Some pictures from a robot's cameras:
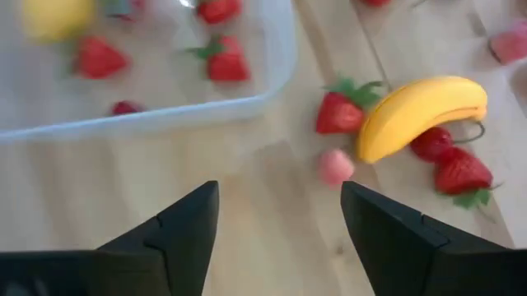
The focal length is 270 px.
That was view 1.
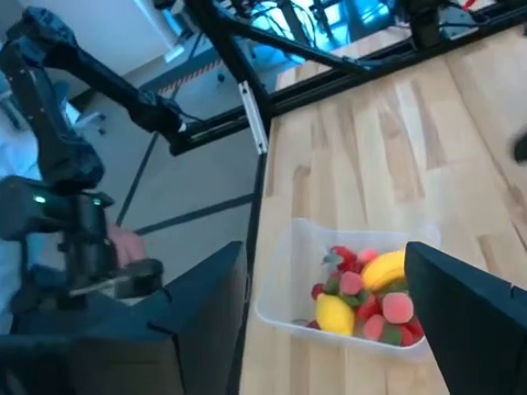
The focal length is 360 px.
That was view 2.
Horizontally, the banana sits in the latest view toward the right.
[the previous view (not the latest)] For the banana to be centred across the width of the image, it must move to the left.
